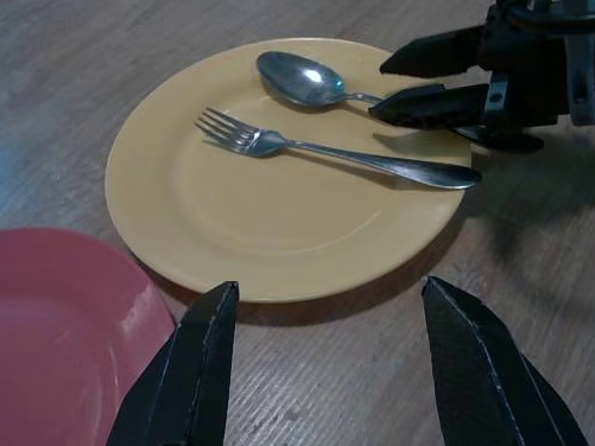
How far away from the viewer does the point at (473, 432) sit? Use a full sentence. The photo places the point at (473, 432) at a depth of 7.7 cm.
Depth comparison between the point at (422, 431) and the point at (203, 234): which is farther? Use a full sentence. Seen from the camera, of the point at (422, 431) and the point at (203, 234) the further one is the point at (203, 234).
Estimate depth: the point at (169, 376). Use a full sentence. The camera is separated from the point at (169, 376) by 7.4 cm.
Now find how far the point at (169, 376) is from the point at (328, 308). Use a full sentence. In the real scene, the point at (328, 308) and the point at (169, 376) are separated by 18.5 cm, point to point.
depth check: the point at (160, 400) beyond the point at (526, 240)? No
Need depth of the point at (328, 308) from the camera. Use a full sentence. The distance between the lens and the point at (328, 308) is 25.4 cm.
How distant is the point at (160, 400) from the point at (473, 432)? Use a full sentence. The segment joining the point at (473, 432) and the point at (160, 400) has a length of 4.9 cm.
